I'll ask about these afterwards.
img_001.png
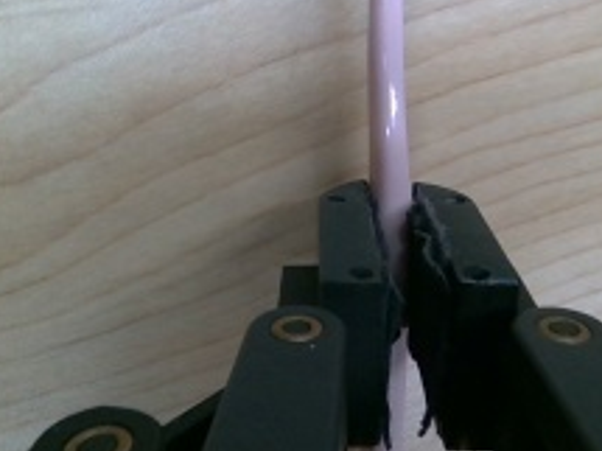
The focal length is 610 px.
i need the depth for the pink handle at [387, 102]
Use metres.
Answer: 0.096
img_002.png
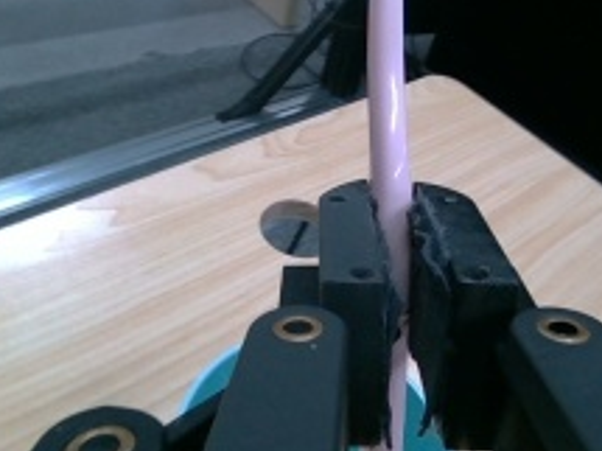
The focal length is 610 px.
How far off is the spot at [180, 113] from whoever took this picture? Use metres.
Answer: 1.544
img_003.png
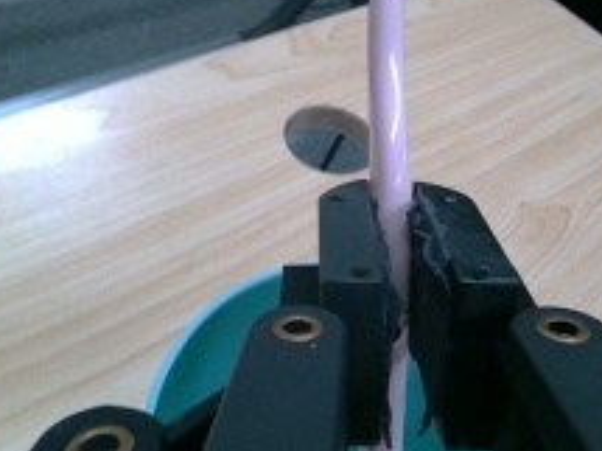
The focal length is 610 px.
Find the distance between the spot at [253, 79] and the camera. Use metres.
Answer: 0.342
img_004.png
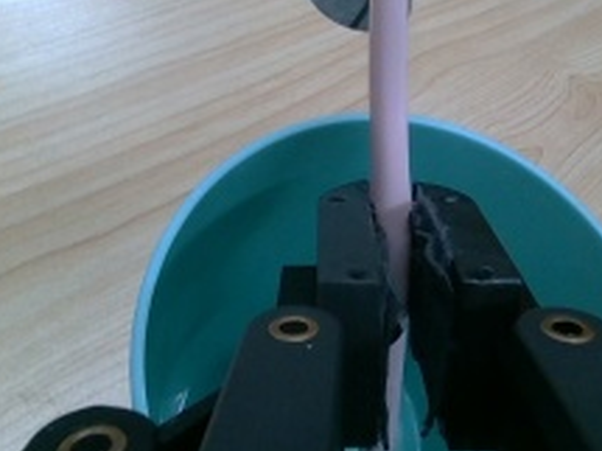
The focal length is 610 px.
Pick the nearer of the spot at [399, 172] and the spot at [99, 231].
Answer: spot at [399, 172]
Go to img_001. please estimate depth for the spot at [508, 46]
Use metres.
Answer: 0.116
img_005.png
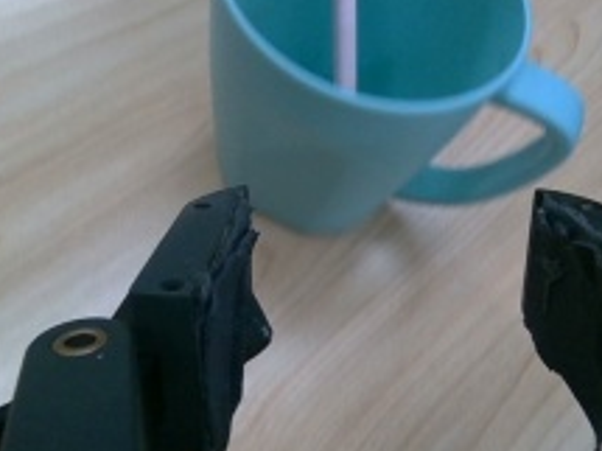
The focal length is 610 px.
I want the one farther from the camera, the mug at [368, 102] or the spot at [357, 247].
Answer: spot at [357, 247]
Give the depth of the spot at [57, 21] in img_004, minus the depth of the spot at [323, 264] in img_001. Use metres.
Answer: 0.159
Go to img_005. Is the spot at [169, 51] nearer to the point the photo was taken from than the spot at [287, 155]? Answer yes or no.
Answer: No
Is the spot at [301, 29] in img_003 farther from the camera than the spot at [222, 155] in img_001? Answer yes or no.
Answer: Yes
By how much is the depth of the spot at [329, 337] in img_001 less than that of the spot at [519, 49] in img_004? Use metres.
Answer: 0.211
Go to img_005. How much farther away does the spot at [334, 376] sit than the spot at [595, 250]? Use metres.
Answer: 0.137
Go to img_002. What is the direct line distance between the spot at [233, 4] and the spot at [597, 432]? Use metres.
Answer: 2.109
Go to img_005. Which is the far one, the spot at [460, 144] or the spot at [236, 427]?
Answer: spot at [460, 144]
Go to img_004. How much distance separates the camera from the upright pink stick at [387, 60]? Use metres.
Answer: 0.093
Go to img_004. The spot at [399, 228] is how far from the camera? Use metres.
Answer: 0.096
